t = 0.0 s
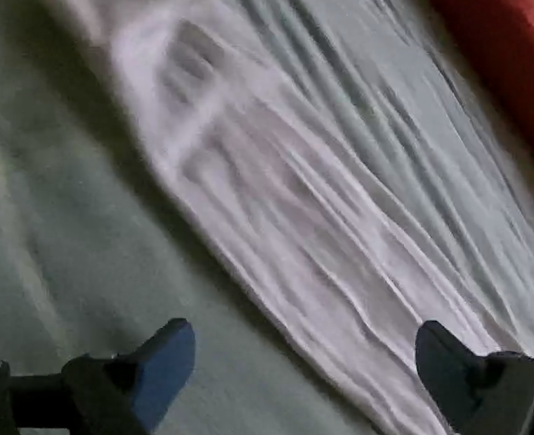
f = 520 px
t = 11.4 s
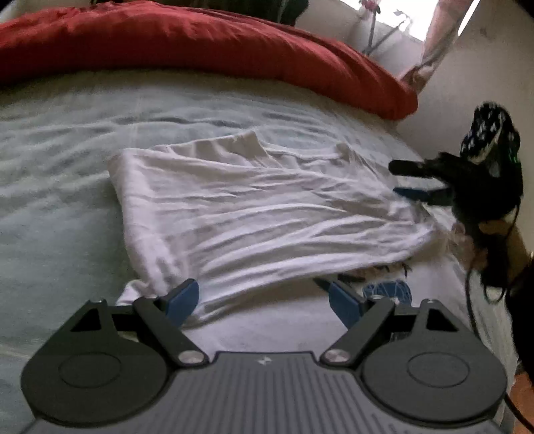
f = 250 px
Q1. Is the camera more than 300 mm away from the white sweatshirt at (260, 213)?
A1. no

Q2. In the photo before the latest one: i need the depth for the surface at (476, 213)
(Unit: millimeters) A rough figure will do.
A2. 355 mm

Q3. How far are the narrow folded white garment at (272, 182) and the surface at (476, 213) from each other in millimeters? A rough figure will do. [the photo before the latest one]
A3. 201 mm

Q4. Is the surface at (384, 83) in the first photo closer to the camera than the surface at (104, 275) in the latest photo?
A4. no

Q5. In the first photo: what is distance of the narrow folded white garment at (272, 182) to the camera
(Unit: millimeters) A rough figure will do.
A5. 219 mm

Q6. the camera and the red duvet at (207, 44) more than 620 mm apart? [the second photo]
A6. no

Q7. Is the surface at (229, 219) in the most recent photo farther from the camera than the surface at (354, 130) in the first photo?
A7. no

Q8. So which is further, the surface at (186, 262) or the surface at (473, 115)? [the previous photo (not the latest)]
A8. the surface at (473, 115)

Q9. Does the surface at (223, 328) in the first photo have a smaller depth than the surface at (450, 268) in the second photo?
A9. yes

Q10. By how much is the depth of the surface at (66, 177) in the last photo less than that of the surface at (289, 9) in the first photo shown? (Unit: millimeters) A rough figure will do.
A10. 148 mm

